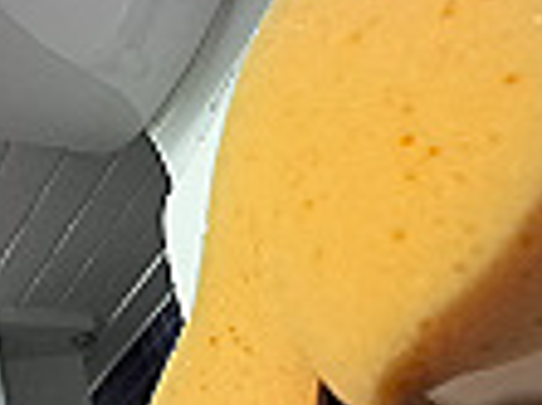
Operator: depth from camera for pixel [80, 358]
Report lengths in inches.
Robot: 40.6
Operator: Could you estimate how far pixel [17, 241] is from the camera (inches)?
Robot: 30.1
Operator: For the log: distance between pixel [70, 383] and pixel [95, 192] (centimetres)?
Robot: 49.6
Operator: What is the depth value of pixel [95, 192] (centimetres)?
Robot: 77.6
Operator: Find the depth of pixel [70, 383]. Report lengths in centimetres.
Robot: 98.1
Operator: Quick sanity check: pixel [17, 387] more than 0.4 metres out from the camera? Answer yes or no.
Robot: yes
